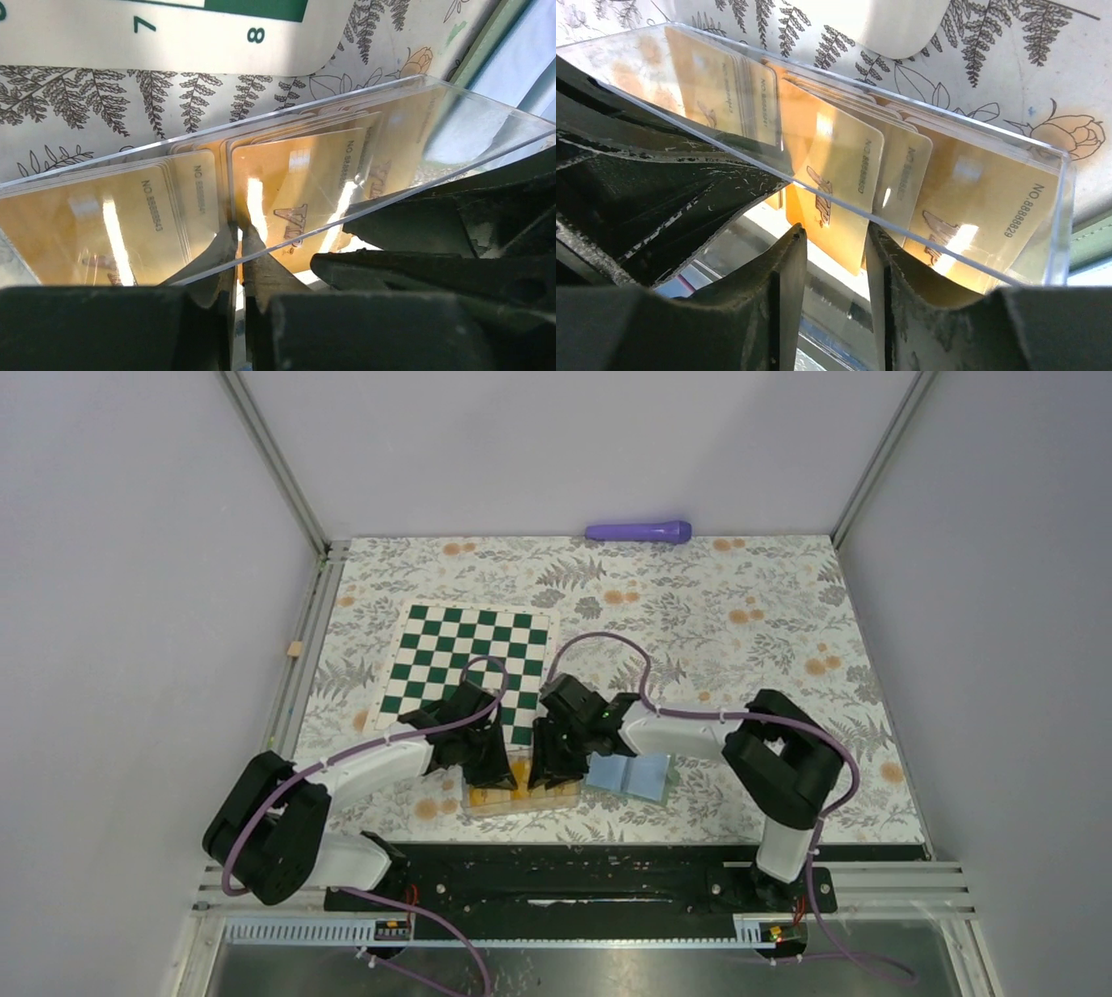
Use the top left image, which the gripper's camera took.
In which direction and by how much should the end effector translate sideways to align with the credit cards at column 84, row 224? Answer: left 5.4 centimeters
depth from camera for the credit cards at column 84, row 224 Answer: 11.7 centimeters
